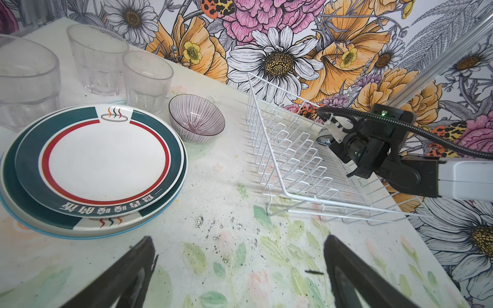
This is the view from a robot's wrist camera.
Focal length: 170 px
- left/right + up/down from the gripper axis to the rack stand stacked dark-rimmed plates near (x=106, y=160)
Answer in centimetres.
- You'd move 18.4cm left and 3.5cm down.
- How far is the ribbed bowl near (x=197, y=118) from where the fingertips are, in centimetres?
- 33.1cm away.
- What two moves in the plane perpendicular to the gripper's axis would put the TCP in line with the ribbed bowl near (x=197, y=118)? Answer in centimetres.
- Go 9.2cm left and 3.2cm down.
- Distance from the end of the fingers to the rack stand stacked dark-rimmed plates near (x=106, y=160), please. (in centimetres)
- It's 24.1cm.
